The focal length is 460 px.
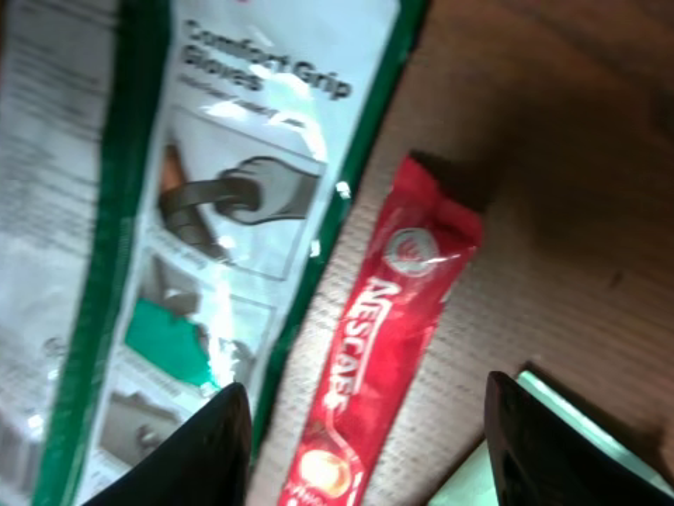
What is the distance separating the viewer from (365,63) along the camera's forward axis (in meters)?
0.126

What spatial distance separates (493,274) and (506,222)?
0.052 ft

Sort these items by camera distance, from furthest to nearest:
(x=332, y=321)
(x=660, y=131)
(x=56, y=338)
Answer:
1. (x=56, y=338)
2. (x=332, y=321)
3. (x=660, y=131)

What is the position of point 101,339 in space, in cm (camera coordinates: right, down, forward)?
(-8.5, 3.1, 16.9)

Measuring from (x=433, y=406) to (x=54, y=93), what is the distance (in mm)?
165

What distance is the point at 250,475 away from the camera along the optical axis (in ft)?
0.578

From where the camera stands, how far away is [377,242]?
133mm

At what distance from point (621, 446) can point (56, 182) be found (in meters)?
0.204

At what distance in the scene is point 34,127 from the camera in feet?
0.541

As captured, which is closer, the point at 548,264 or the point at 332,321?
the point at 548,264

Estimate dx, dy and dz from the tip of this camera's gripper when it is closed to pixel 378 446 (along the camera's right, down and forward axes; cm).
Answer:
(1.0, 2.9, 5.5)

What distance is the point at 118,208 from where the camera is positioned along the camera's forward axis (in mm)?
155

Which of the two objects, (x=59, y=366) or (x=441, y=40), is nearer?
(x=441, y=40)

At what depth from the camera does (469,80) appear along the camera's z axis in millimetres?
124

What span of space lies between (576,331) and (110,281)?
15.4 centimetres

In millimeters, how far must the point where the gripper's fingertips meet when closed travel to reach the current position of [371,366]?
46

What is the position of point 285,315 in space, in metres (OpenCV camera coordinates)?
(-0.016, 0.020, 0.145)

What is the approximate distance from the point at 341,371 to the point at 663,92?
117mm

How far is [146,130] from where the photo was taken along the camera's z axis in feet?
0.473

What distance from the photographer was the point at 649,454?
0.423 ft

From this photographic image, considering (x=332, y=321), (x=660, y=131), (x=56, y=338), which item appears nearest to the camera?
(x=660, y=131)

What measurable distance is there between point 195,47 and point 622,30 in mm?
116

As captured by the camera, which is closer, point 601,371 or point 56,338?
point 601,371

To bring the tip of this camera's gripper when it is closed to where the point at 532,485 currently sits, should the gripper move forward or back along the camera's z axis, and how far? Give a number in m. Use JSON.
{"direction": "back", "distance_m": 0.027}

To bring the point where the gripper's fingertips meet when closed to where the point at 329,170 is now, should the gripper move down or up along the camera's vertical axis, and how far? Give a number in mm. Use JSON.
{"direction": "up", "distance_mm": 58}

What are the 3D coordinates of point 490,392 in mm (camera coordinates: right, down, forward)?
(31, 28, 90)

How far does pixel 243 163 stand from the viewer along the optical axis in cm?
13.6
